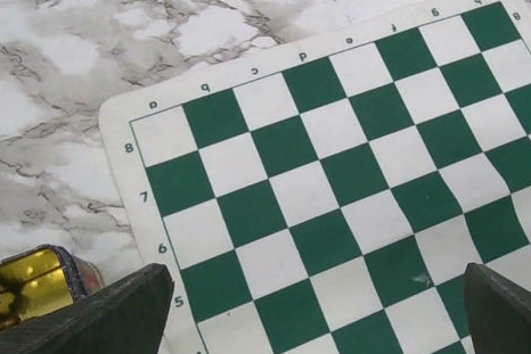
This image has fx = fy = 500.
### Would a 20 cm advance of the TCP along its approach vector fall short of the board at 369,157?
Nope.

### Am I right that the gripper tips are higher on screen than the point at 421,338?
Yep.

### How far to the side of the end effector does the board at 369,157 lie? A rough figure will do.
Right by 3 cm.

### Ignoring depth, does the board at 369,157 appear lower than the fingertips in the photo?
Nope.

